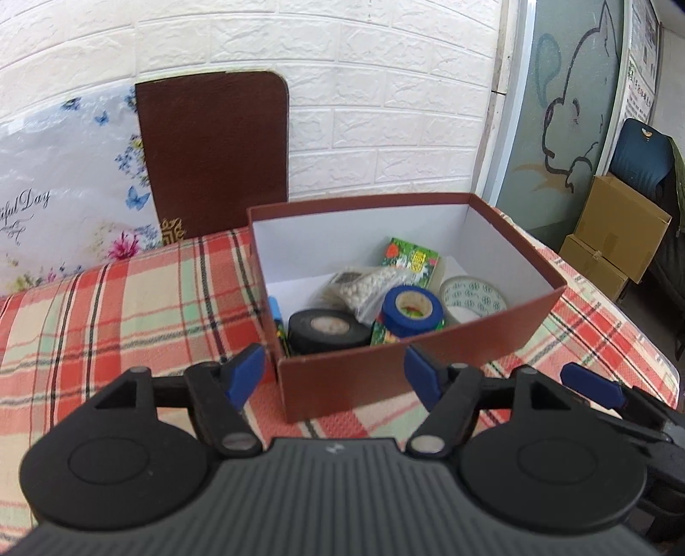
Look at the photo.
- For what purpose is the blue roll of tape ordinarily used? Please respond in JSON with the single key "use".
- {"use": "sticking, sealing or wrapping things"}
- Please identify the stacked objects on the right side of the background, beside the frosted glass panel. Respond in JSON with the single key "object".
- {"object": "cardboard boxes"}
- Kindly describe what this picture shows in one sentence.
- An open brown box with a white interior, holding several rolls of tape and small packets, rests on a plaid cloth before a white brick-patterned wall, with black gripper fingers in the foreground.
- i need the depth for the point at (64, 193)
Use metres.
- Close to 0.306 m.
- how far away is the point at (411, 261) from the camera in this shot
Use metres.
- The camera is 0.358 m from the point at (411, 261).
